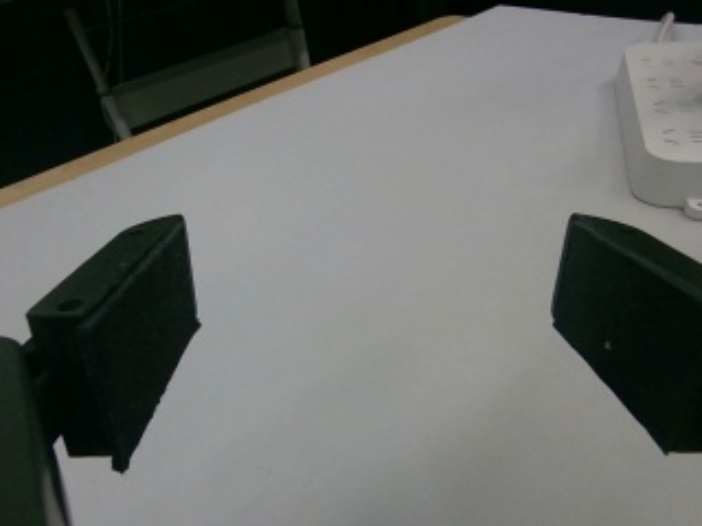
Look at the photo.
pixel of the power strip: (x=698, y=121)
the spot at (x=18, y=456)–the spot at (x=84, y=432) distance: 0.9 in
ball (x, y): not in this picture
